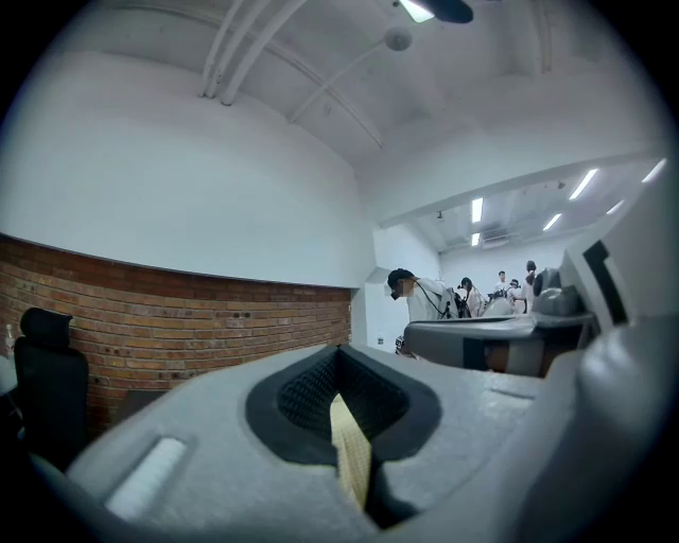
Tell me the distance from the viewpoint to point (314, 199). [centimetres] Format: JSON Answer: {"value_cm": 139.7}
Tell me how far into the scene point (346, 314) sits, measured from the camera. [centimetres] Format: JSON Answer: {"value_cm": 168.2}
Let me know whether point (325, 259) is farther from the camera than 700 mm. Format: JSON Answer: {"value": true}
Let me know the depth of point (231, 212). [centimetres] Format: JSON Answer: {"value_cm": 85.1}
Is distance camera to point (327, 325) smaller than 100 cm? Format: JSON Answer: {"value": false}
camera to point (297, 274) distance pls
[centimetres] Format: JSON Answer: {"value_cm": 116.3}
